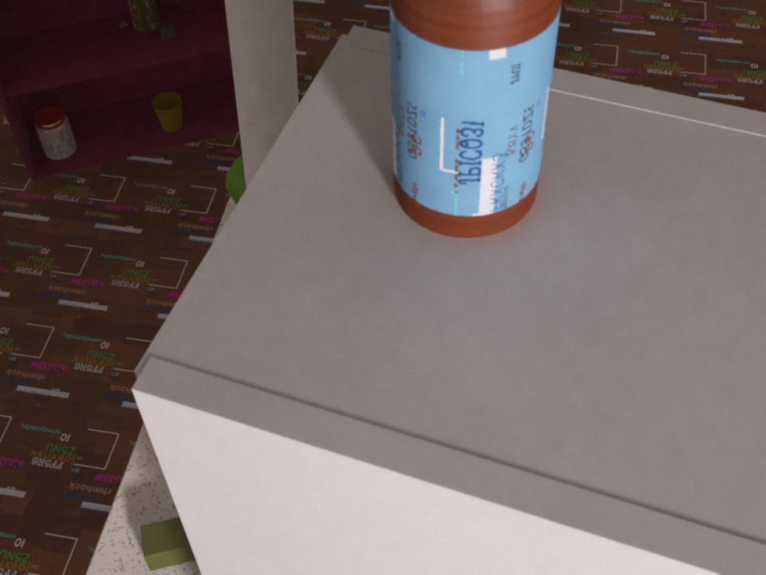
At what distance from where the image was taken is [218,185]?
262.4 cm

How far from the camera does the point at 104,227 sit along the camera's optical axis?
8.351 feet

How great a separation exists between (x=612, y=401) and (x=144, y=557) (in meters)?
0.648

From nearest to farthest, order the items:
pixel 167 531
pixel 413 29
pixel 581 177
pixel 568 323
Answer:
pixel 413 29 → pixel 568 323 → pixel 581 177 → pixel 167 531

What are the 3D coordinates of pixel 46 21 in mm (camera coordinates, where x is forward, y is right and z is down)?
(2564, -815, -645)

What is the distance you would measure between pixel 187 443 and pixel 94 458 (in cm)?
178.1

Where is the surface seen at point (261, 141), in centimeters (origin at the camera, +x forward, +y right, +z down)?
(100.2, -11.5, -13.8)

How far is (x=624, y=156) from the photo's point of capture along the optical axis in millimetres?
518

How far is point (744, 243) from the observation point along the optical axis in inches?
18.94

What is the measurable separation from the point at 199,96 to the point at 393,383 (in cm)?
248.9

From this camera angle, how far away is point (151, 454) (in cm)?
106.4

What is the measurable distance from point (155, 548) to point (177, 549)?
0.020 m

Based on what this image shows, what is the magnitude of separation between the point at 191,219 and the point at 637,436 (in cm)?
221.9

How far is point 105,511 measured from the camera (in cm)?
207.2

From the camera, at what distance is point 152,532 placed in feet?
3.209

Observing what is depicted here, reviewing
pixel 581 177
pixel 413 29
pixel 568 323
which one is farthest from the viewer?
pixel 581 177

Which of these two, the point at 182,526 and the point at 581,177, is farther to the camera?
the point at 182,526

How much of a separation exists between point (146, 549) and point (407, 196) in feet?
1.972

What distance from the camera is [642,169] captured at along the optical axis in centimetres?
51.2

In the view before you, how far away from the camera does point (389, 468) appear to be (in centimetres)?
41.3

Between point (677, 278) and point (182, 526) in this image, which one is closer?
point (677, 278)

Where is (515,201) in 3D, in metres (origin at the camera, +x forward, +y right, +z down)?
(0.478, 0.060, -0.039)

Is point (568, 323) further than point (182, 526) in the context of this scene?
No
